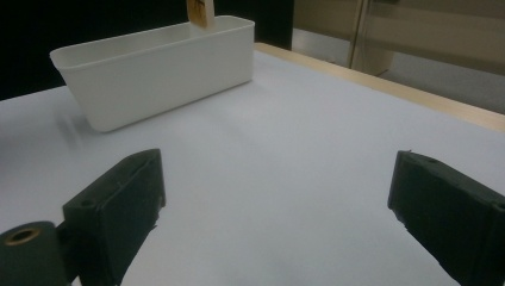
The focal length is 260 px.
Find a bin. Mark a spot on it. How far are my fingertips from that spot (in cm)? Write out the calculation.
Where the fingertips would meet: pixel (272, 158), depth ≈ 11.2 cm
Bin: pixel (155, 74), depth ≈ 33.8 cm
Forward = object depth - fingertip depth = 33.8 - 11.2 = 22.6 cm
Right of the fingertips ≈ -13.5 cm
Down from the fingertips ≈ -9.6 cm
Distance = √(forward² + right² + down²) = √(22.6² + (-13.5)² + (-9.6)²) = 28.0 cm
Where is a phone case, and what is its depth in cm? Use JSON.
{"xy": [199, 13], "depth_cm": 37.0}
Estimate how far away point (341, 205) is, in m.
0.234
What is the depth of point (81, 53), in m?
0.354
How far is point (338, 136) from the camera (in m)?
0.317
